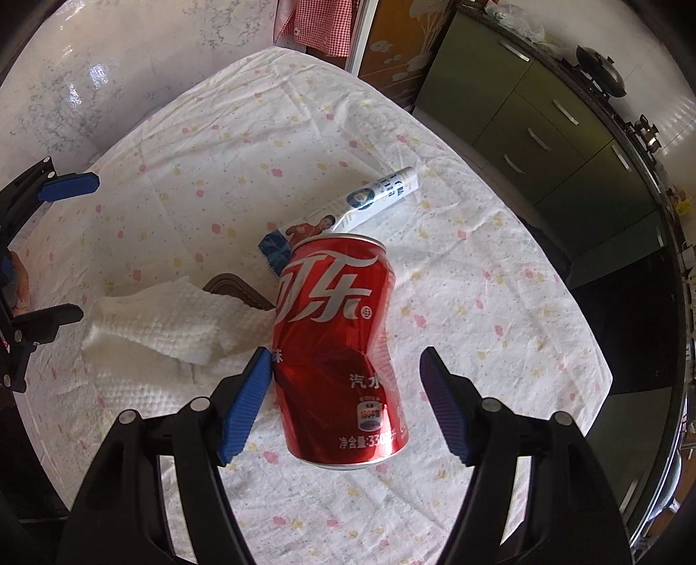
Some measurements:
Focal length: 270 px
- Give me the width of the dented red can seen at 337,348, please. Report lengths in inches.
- 2.0in
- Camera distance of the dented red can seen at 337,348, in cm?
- 10.8cm
